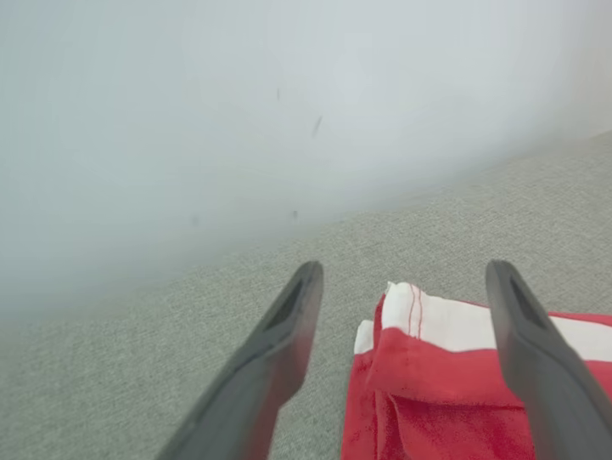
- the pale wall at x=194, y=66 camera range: 0.335 m.
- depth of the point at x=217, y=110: 0.358 m.
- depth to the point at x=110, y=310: 0.248 m.
